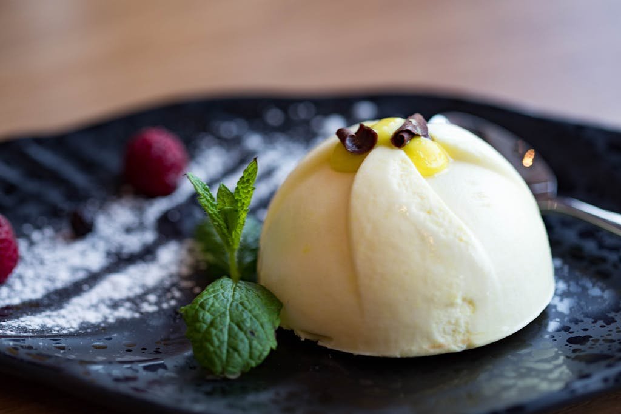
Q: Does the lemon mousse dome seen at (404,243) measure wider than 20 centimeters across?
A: No.
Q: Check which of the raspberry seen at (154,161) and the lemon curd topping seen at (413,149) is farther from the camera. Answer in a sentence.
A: Between the raspberry seen at (154,161) and the lemon curd topping seen at (413,149), the greater distance from the camera belongs to the raspberry.
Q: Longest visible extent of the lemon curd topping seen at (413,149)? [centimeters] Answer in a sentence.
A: In the real world, the longest dimension of the lemon curd topping seen at (413,149) is about 2.8 centimeters.
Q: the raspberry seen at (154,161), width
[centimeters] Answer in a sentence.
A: In reality, the raspberry seen at (154,161) is 2.0 centimeters wide.
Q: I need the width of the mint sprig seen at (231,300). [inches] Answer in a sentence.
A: A gripper closing on the mint sprig seen at (231,300) needs an opening of about 0.9 inches.
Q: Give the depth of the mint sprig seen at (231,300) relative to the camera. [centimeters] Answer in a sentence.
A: From where the picture was taken, the mint sprig seen at (231,300) is about 27.9 centimeters away.
